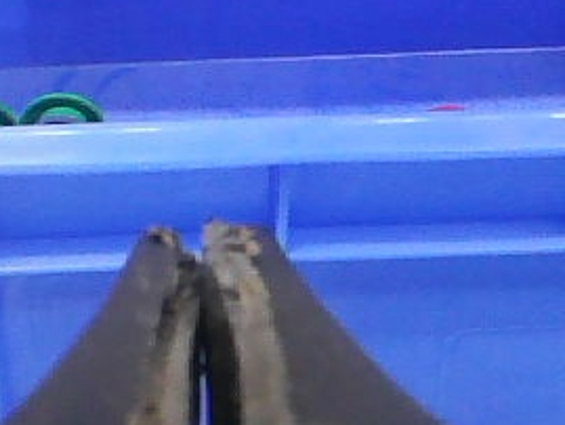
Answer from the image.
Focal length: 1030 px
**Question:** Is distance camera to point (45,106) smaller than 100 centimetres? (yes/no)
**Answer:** Yes.

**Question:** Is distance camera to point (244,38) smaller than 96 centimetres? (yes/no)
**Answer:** Yes.

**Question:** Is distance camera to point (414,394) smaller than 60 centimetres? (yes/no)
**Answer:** Yes.

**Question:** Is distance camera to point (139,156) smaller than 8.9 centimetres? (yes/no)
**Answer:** No.

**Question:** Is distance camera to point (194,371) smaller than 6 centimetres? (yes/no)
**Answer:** No.

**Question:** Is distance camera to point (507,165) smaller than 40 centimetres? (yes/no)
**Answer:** Yes.

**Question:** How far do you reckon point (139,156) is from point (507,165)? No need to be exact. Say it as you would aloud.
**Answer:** Seven centimetres.

